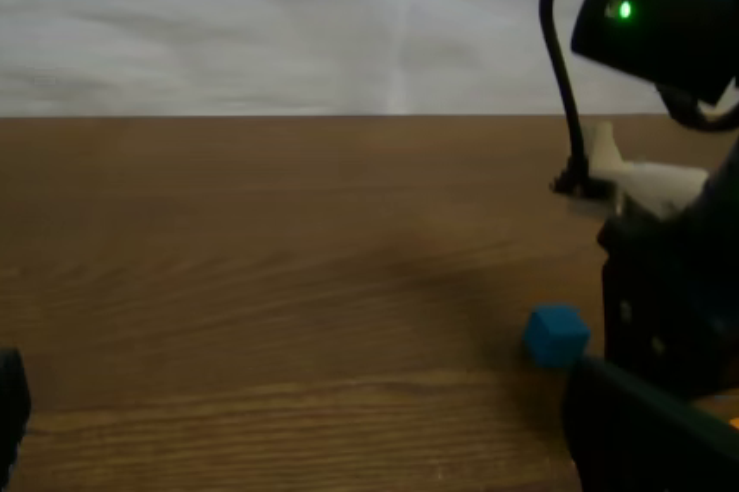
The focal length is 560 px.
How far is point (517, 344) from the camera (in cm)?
35.6
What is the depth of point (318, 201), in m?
0.492
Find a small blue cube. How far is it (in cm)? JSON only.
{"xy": [555, 337], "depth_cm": 33.1}
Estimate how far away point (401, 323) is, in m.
0.366
